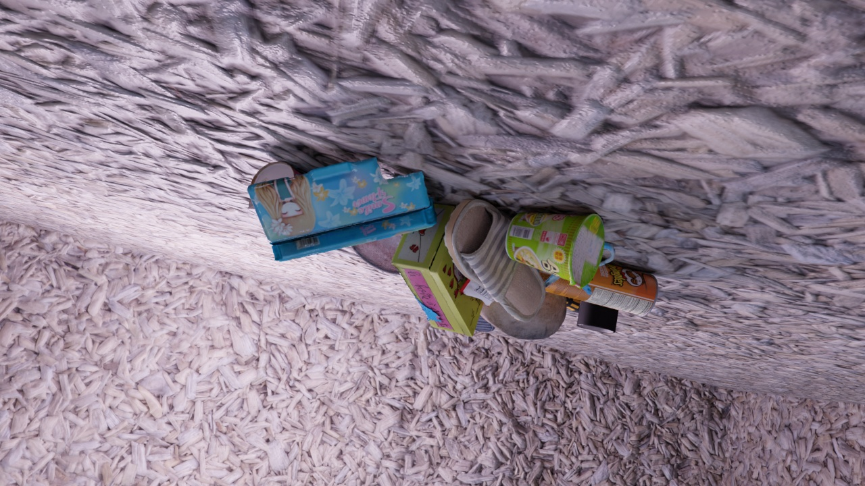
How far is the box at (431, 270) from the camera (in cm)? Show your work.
Edges: (434, 205), (473, 334)
True size parallel to the image plane ≈ 21.3 cm
Size in pixels = √((473 - 434)² + (334 - 205)²) = 135 px
Focal length ≈ 620 px
Distance from the camera = focal length · true size / size in pixels = 620 · 21.3 / 135 = 97.8 cm
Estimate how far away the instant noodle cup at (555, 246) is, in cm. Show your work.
Edges: (505, 247), (605, 247)
True size parallel to the image plane ≈ 13.4 cm
Size in pixels = 605 - 505 = 100 px
Distance from the camera = focal length · true size / size in pixels = 620 · 13.4 / 100 = 83.1 cm
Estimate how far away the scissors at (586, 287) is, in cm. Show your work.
Edges: (545, 287), (614, 246)
True size parallel to the image plane ≈ 12.6 cm
Size in pixels = √((614 - 545)² + (287 - 246)²) = 80 px
Distance from the camera = focal length · true size / size in pixels = 620 · 12.6 / 80 = 97.7 cm
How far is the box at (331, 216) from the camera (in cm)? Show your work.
Edges: (257, 215), (424, 179)
True size parallel to the image plane ≈ 23.0 cm
Size in pixels = √((424 - 257)² + (215 - 179)²) = 171 px
Distance from the camera = focal length · true size / size in pixels = 620 · 23.0 / 171 = 83.4 cm
